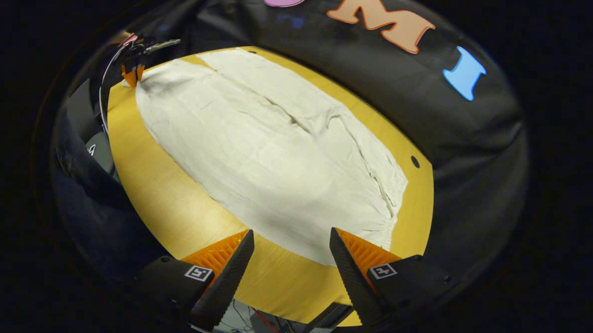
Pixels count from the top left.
From the camera's viewpoint, the closer of the surface at [204, 175] and the waist at [395, 201] is the surface at [204, 175].
In camera coordinates, the surface at [344, 154] has a depth of 0.329 m.
The distance between the lens and the surface at [194, 167] is 0.208 m.
In this image, the surface at [349, 176] is behind the surface at [271, 276] by roughly 0.135 m.
Relative to the camera, the surface at [229, 166] sits at a depth of 0.228 m.
The distance from the camera to the surface at [399, 229] is 0.284 m.
